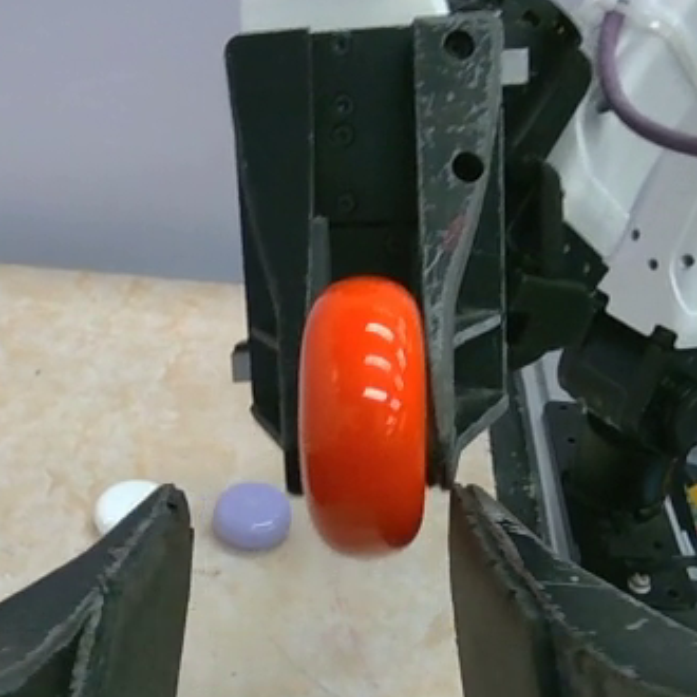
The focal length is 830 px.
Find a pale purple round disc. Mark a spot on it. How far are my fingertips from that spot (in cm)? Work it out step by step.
Where the fingertips would meet: pixel (322, 507), depth ≈ 14.9 cm
Pale purple round disc: pixel (252, 516), depth ≈ 51.8 cm
Forward = object depth − fingertip depth = 51.8 − 14.9 = 36.9 cm
Right of the fingertips ≈ -4.2 cm
Down from the fingertips ≈ 5.3 cm
Straight-line distance = √(forward² + right² + down²) = √(36.9² + (-4.2)² + 5.3²) = 37.5 cm
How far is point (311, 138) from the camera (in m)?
0.20
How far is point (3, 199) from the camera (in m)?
0.82
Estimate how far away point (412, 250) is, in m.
0.22
